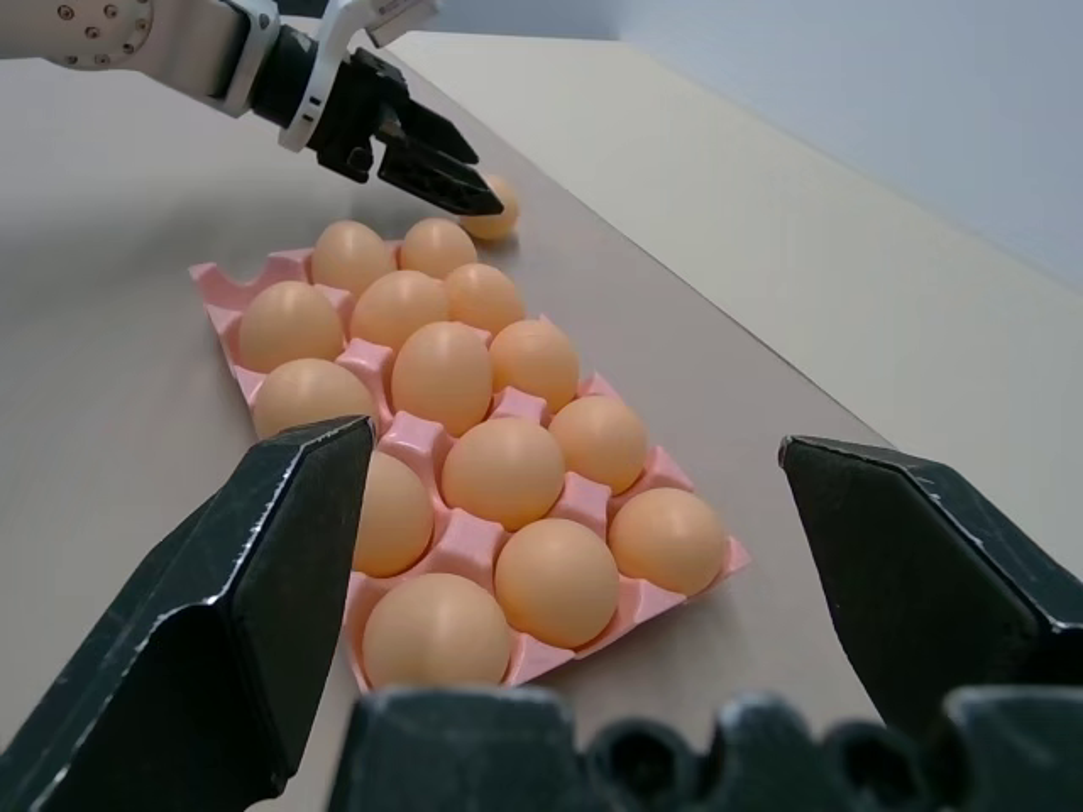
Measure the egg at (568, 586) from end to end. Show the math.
Physical size ~ 3.9 cm
Opposite edges: (502, 553), (615, 610)
Apparent size = sqrt((615 - 502)**2 + (610 - 553)**2) = 127 px
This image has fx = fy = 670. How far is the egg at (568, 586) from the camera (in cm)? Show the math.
Depth = focal length * physical size / apparent size = 670 * 3.9 / 127 = 20.6 cm
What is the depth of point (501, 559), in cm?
21.0
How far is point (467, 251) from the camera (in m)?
0.343
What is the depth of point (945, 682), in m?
0.066
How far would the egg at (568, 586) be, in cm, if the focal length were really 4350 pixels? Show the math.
Depth = focal length * physical size / apparent size = 4350 * 3.9 / 127 = 133.6 cm
